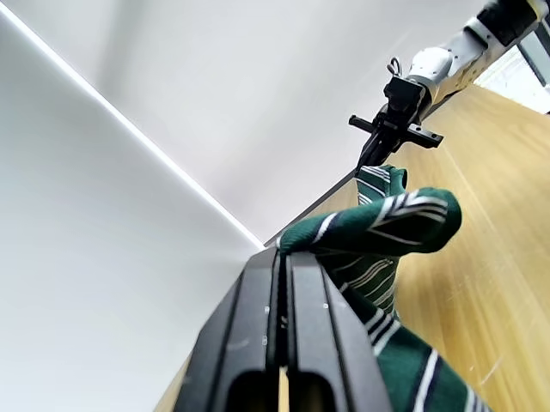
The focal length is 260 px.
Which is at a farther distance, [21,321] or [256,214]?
[256,214]

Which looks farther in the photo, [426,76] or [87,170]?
[87,170]

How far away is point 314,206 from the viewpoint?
102.3cm

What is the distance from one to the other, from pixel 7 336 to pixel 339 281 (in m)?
0.76

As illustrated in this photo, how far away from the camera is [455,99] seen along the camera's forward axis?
719 millimetres

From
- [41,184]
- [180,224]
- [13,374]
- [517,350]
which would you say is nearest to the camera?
[517,350]

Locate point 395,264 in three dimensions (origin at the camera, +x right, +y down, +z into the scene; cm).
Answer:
(5.8, 2.0, 12.8)

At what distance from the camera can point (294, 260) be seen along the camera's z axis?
0.08m

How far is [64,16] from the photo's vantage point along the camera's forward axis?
2.861ft

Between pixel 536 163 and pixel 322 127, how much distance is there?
2.036 ft

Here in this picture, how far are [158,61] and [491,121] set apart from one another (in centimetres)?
97.5

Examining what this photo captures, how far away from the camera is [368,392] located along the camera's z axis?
1.84 inches

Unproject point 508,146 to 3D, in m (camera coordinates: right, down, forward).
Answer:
(0.368, -0.124, 0.414)

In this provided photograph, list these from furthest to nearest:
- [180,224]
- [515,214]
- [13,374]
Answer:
[180,224] > [13,374] > [515,214]

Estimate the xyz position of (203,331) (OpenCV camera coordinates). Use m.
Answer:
(-0.017, 0.025, 0.060)

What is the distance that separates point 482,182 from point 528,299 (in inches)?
8.79

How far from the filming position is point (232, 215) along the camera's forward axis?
115.6 cm

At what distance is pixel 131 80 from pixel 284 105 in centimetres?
57.3

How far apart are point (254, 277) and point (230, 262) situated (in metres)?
0.99

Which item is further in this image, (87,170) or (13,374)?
(87,170)

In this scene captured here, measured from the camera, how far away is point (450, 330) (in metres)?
0.28

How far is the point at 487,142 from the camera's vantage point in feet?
1.53

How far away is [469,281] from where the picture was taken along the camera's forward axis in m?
0.30
